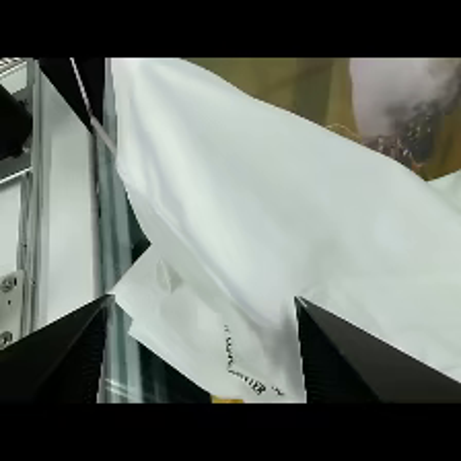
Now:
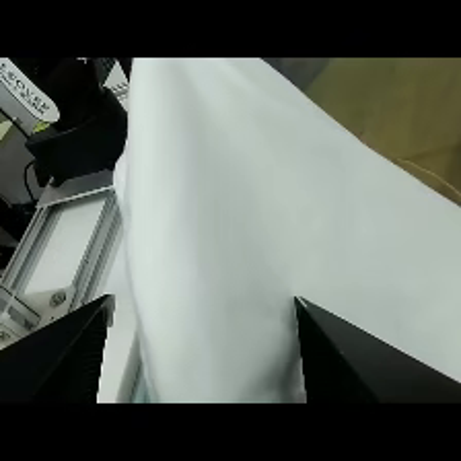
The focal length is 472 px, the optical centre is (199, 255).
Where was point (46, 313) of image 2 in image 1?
[2, 300]
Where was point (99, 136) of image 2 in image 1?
[0, 124]
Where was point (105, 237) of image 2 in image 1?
[35, 220]
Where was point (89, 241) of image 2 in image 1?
[20, 226]
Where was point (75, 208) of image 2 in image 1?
out of view
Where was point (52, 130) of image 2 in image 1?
out of view
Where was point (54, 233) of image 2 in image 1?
out of view
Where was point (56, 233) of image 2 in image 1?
out of view
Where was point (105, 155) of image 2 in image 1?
[8, 141]
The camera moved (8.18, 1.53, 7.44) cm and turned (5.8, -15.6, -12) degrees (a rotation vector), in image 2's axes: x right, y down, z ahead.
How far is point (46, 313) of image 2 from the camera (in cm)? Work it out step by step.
Match in image 1: (2, 300)
Lens distortion: small
Without the rotation = (2, 300) rotated by (-5.8, 15.6, 12) degrees = (129, 317)
Disparity in x = 129 - 46 = 83 px
Pixels from centre = 129 - 199 = -70 px
Depth = (focal length * move right - pixels from centre * move ahead) / disparity = (472 * 8.18 - (-70) * 7.44) / 83 = (3860.96 - (-520.8)) / 83 = 4381.76 / 83 = 52.8 cm
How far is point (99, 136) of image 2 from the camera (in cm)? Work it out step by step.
Match in image 1: (0, 124)
Lens distortion: small
Without the rotation = (0, 124) rotated by (-5.8, 15.6, 12) degrees = (164, 159)
Disparity in x = 164 - 99 = 65 px
Pixels from centre = 164 - 199 = -35 px
Depth = (focal length * move right - pixels from centre * move ahead) / disparity = (472 * 8.18 - (-35) * 7.44) / 65 = (3860.96 - (-260.4)) / 65 = 4121.36 / 65 = 63.4 cm
